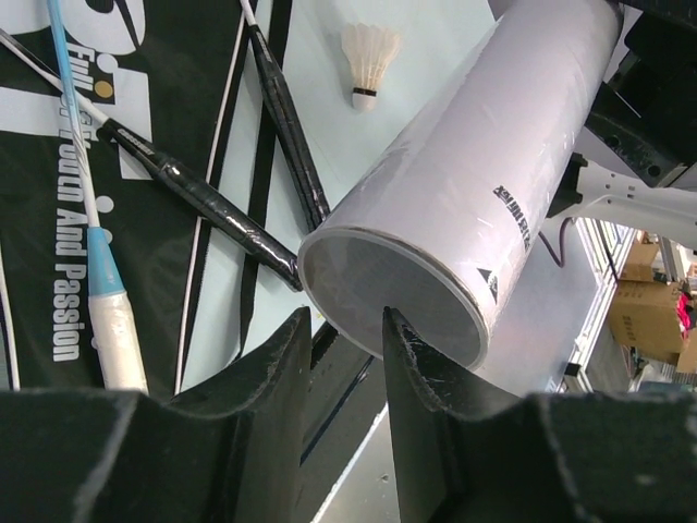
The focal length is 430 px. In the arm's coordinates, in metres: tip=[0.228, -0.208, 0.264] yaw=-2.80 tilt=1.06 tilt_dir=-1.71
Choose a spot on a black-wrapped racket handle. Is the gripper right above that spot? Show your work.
Black-wrapped racket handle: pixel (163, 168)
Where the gripper would land: (332, 313)
Error right in the image ~ 0.002 m
Error up in the image ~ 0.094 m
Image right, in the arm's axes = (cos(yaw), sin(yaw)) = (cos(-2.80), sin(-2.80)) = (-0.942, -0.335)
Image up, in the arm's axes = (-sin(yaw), cos(yaw)) = (0.335, -0.942)
Move = error right * image right + error up * image up = 0.002 * (-0.942, -0.335) + 0.094 * (0.335, -0.942) = (0.030, -0.089) m
Target = tip + move = (0.228, -0.208) + (0.030, -0.089) = (0.258, -0.297) m
Length of the move = sqrt(0.030**2 + (-0.089)**2) = 0.094 m
Lined up (within 0.02 m)? 0.094 >= 0.02, so no
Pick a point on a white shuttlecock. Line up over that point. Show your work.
White shuttlecock: pixel (371, 46)
Where the gripper would land: (332, 313)
Error right in the image ~ 0.204 m
Error up in the image ~ 0.247 m
Image right, in the arm's axes = (cos(yaw), sin(yaw)) = (cos(-2.80), sin(-2.80)) = (-0.942, -0.335)
Image up, in the arm's axes = (-sin(yaw), cos(yaw)) = (0.335, -0.942)
Move = error right * image right + error up * image up = 0.204 * (-0.942, -0.335) + 0.247 * (0.335, -0.942) = (-0.109, -0.301) m
Target = tip + move = (0.228, -0.208) + (-0.109, -0.301) = (0.119, -0.509) m
Length of the move = sqrt((-0.109)**2 + (-0.301)**2) = 0.320 m
Lined up before moving (within 0.02 m)? 0.320 >= 0.02, so no
